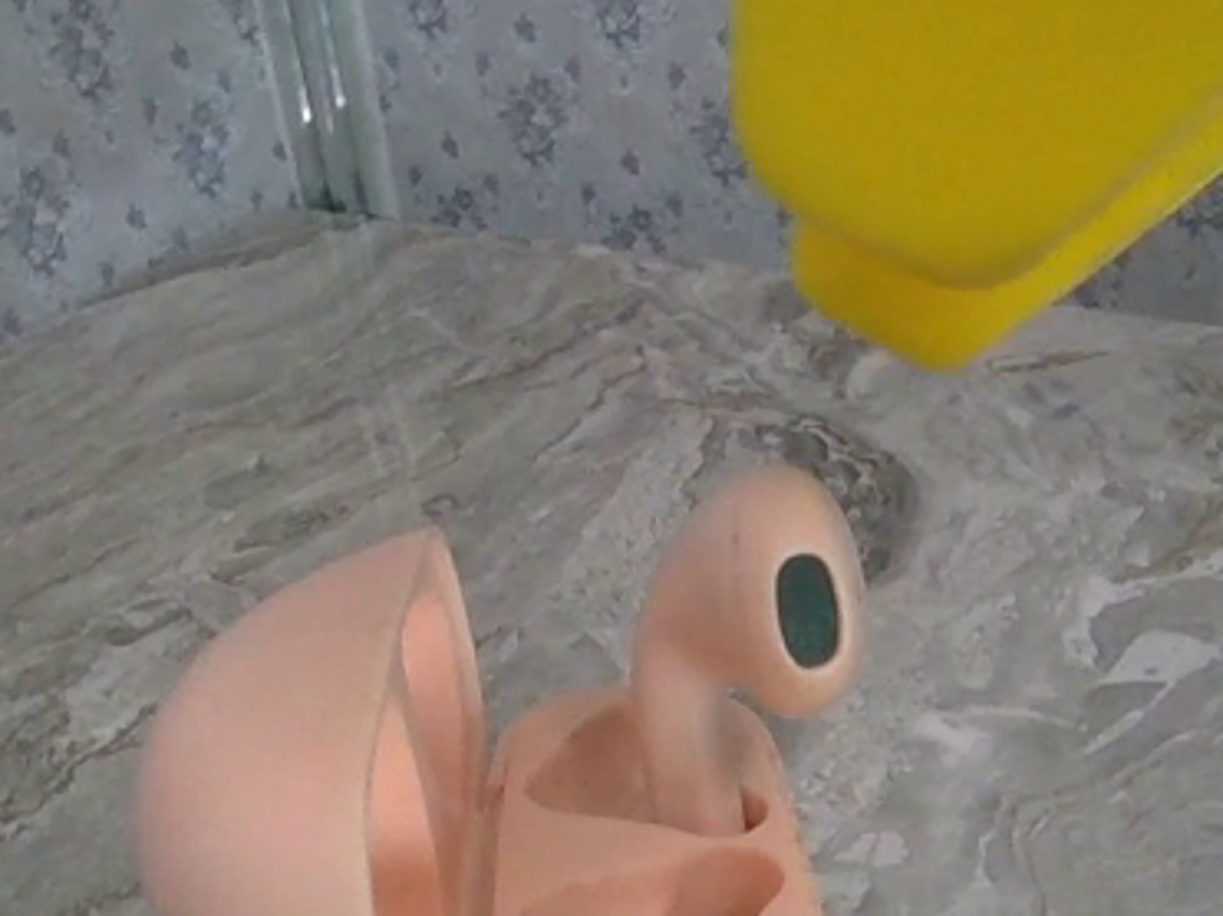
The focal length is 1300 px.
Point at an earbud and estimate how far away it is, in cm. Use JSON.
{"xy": [759, 588], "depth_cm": 7.5}
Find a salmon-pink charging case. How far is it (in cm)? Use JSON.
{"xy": [364, 891], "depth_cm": 5.7}
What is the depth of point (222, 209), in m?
0.710
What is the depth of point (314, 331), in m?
0.568
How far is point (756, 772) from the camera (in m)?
0.085
